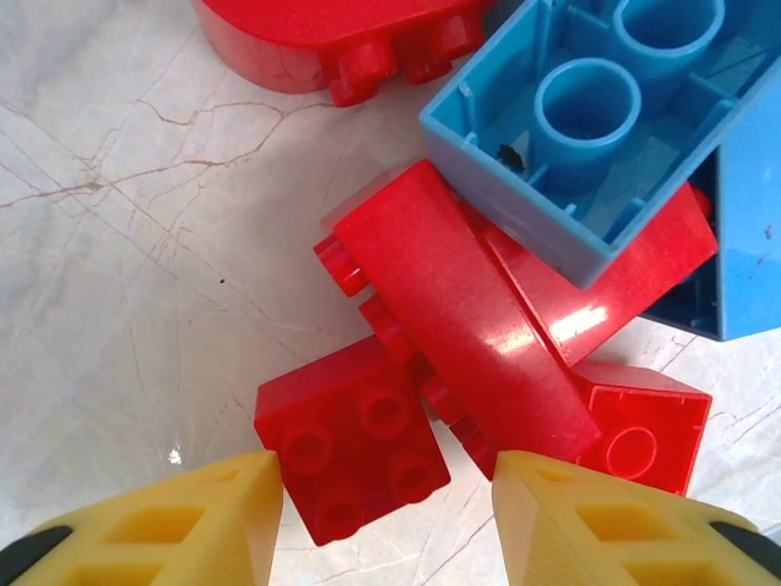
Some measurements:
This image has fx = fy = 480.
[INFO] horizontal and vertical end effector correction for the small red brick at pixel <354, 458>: 0.6 centimeters left, then 0.3 centimeters up
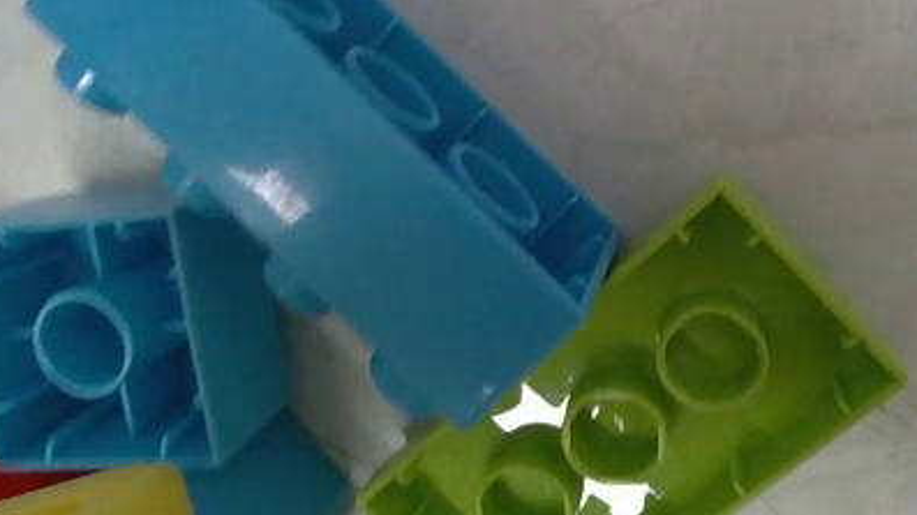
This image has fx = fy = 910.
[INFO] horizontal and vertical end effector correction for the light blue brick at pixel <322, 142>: 2.5 centimeters left, then 3.5 centimeters up
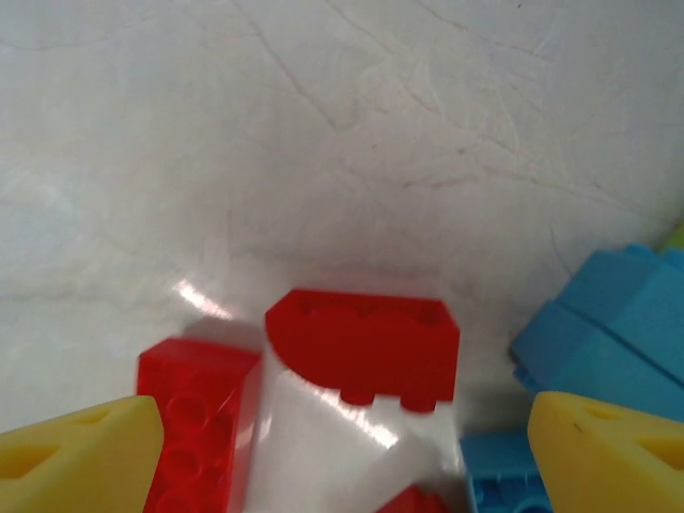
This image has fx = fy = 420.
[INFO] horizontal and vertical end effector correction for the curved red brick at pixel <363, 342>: 0.5 centimeters right, then 0.9 centimeters up
